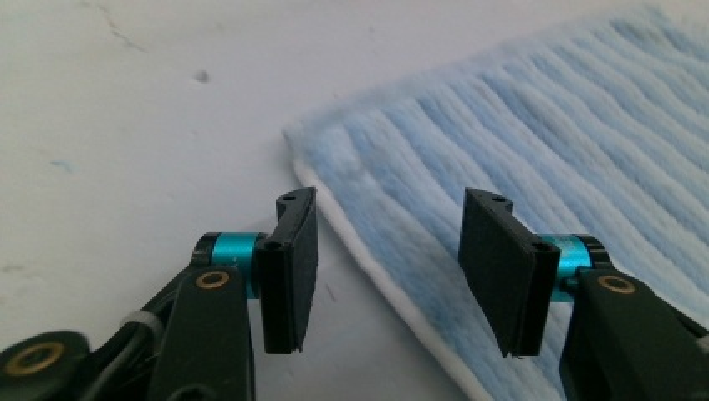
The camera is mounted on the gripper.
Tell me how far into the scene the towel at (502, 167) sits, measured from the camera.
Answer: 14.3cm
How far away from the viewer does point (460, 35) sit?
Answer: 18.8cm
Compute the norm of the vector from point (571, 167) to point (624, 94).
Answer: 7.1cm
